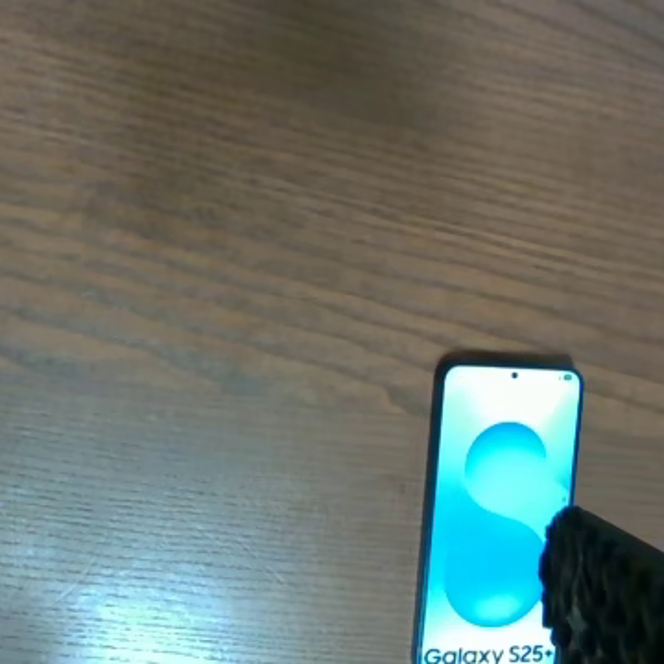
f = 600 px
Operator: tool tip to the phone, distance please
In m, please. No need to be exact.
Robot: 0.23 m
